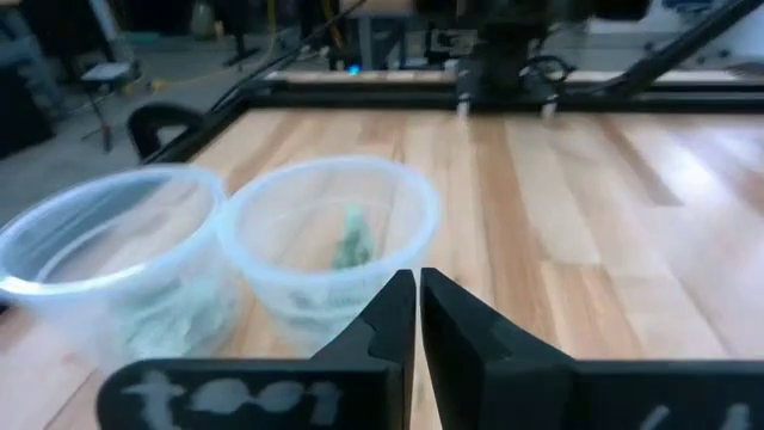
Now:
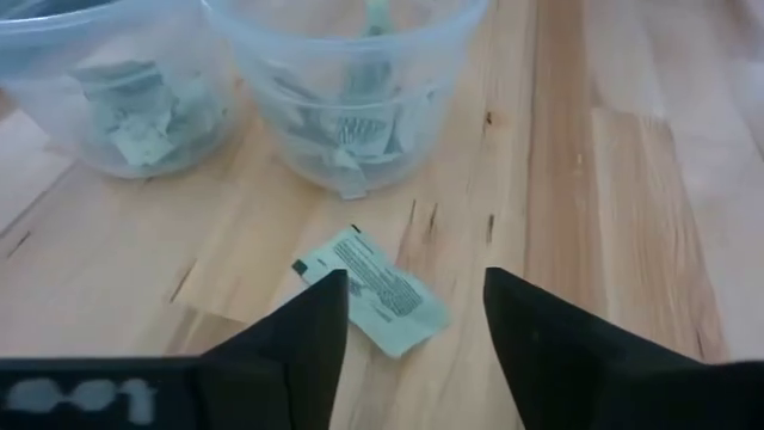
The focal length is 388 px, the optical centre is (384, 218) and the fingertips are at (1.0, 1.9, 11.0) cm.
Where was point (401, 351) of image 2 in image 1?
out of view
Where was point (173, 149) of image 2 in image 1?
[187, 347]
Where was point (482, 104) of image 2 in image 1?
[450, 268]
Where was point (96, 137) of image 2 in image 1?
[118, 348]
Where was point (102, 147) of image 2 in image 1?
[121, 354]
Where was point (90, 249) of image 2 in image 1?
out of view
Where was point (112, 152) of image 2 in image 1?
[130, 356]
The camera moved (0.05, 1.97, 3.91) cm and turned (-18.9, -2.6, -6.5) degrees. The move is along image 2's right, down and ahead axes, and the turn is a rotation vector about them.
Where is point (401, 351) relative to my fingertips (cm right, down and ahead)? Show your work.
In image 1: out of view, so can't triangulate
Estimated depth: about 14.3 cm
Right of the camera = (x - centre x) * depth / focal length = (401 - 384) * 14.3 / 388 = 0.6 cm
Down from the camera = (y - centre y) * depth / focal length = (351 - 218) * 14.3 / 388 = 4.9 cm
From the fingertips = (right, down, depth) - fingertips = (0.6, 4.9, 14.3) - (1.0, 1.9, 11.0) = (-0.4, 3.0, 3.3) cm
Is that point where the fingertips would close? no
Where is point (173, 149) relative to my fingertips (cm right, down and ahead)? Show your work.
In image 1: (187, 347)
Lens distortion: small
With the camera's turn undone = (187, 347) rotated by (18.9, 2.6, 6.5) degrees = (211, 193)
Shift in y = 193 - 149 = 44 px
Pixels from centre = 193 - 218 = -25 px
Depth = (focal length * move down - pixels from centre * move ahead) / shift = (388 * 1.97 - (-25) * 3.91) / 44 = (764.36 - (-97.75)) / 44 = 862.11 / 44 = 19.6 cm
Right of the camera = (x - centre x) * depth / focal length = (173 - 384) * 19.6 / 388 = -10.7 cm
Down from the camera = (y - centre y) * depth / focal length = (149 - 218) * 19.6 / 388 = -3.5 cm
From the fingertips = (right, down, depth) - fingertips = (-10.7, -3.5, 19.6) - (1.0, 1.9, 11.0) = (-11.7, -5.4, 8.6) cm
Is that point where the fingertips would close? no
